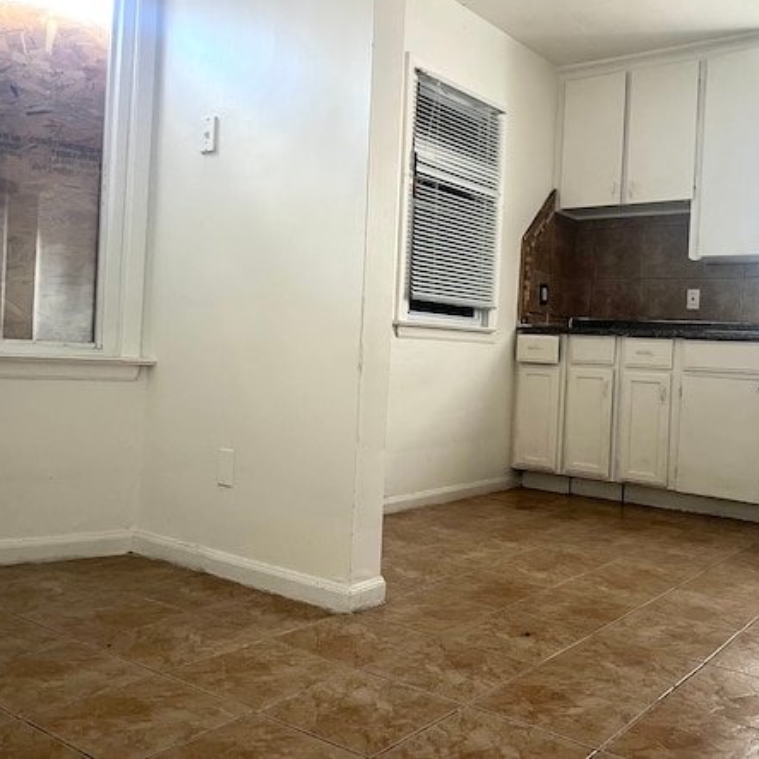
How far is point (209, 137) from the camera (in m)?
2.652
